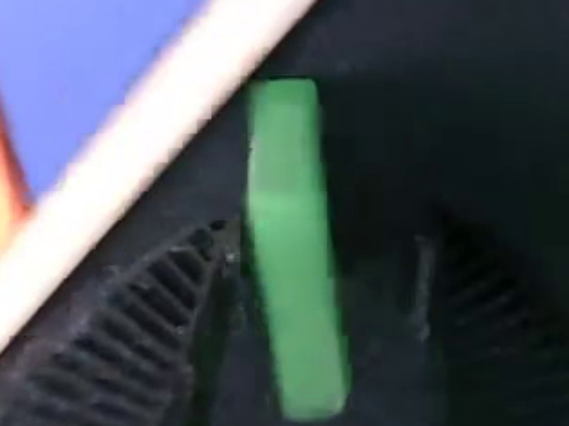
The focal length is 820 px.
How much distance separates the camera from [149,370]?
0.324 feet

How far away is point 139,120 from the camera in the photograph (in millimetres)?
127

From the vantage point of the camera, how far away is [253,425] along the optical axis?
16.9cm

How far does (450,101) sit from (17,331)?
0.090 m

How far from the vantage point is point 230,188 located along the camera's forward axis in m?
0.138

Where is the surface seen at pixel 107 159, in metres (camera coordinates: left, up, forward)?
(0.028, 0.009, 0.131)

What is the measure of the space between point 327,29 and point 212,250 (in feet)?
0.121

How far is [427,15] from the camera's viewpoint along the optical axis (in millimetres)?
119

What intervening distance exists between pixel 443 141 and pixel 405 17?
22mm

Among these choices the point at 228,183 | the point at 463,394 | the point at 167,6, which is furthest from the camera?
the point at 228,183

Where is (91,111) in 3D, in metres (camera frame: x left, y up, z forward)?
(0.030, 0.016, 0.126)

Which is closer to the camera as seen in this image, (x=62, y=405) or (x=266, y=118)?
(x=62, y=405)

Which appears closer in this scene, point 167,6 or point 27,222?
point 167,6

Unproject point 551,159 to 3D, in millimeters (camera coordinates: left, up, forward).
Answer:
(-43, 9, 131)

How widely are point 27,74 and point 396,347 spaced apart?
0.081 metres

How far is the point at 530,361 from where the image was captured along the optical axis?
3.88 inches

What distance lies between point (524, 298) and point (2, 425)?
0.065 metres

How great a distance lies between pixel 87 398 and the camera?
0.095 meters

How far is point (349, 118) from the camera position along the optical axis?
129 mm

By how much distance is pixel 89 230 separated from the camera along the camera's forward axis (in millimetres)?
139

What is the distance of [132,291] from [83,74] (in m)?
0.034

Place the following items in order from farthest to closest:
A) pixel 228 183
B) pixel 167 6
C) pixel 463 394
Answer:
pixel 228 183, pixel 167 6, pixel 463 394

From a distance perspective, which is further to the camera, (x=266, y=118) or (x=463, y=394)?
(x=266, y=118)
